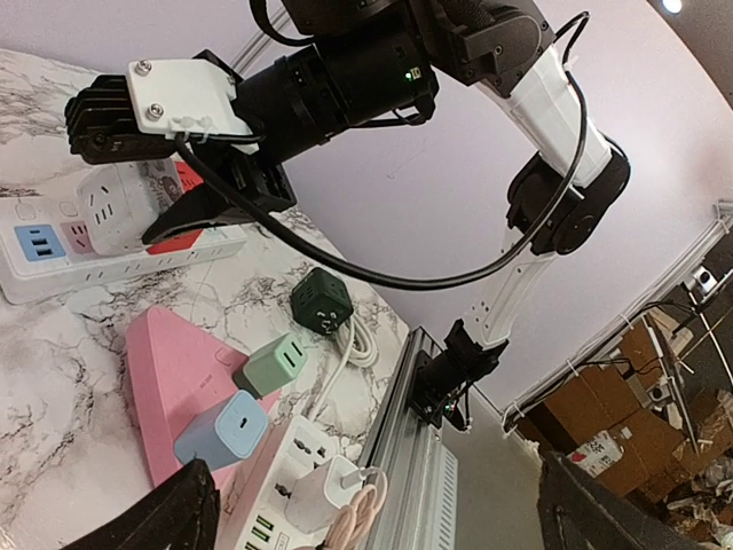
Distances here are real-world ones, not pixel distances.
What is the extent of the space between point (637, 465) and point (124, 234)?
9.425 feet

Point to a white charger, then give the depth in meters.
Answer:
[322, 496], 0.207 meters

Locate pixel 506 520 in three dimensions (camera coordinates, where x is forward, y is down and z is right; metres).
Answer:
(0.483, 0.357, 0.199)

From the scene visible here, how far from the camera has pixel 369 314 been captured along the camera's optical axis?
2.200 feet

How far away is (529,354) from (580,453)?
0.322 meters

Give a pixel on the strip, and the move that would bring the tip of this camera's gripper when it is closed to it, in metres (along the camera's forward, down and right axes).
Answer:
(69, 269), offset (0.119, -0.062, -0.213)

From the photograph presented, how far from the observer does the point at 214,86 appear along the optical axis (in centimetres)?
17.2

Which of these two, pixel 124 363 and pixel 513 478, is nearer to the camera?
pixel 124 363

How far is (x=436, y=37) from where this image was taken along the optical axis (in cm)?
18.3

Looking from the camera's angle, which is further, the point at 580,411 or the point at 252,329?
the point at 580,411

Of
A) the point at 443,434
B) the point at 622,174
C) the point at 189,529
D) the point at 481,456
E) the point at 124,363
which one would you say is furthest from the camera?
the point at 481,456

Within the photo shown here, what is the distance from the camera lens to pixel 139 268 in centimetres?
29.7

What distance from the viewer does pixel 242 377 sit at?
26.3 cm

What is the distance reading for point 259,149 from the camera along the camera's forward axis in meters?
0.202

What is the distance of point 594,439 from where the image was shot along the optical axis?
2.689ft

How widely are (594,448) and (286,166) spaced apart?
99.5 centimetres

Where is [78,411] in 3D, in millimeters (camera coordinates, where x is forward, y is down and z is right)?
(182, 79, -182)

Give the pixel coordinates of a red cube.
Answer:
[187,175]

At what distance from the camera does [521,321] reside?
0.788m

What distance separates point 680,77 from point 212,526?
1.047 m
